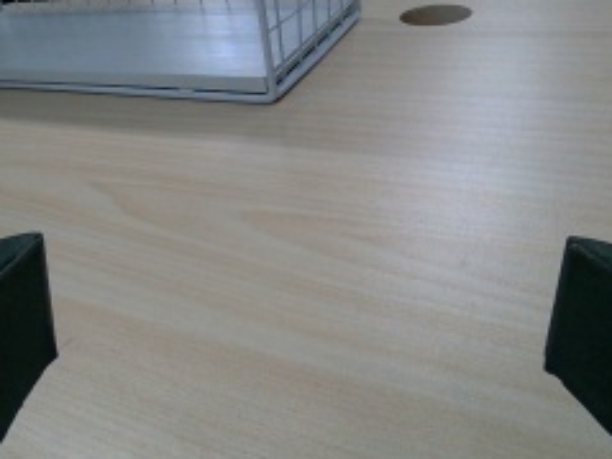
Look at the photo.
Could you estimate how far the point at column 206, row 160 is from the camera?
Approx. 10.7 inches
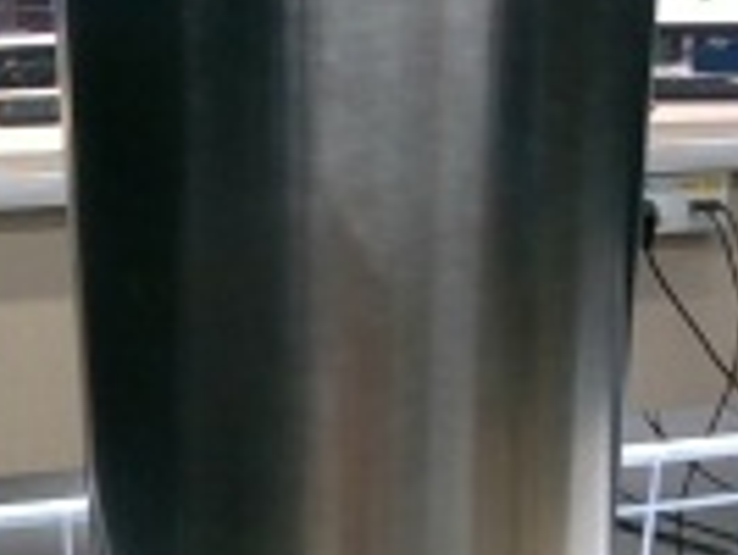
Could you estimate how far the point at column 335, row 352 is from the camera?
Approx. 3.8 inches
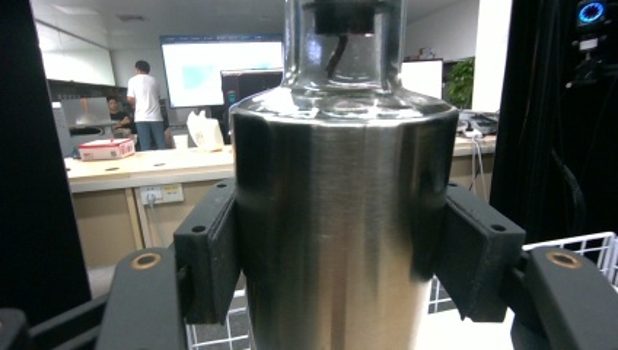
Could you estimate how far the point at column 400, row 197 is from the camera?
Approx. 2.6 inches
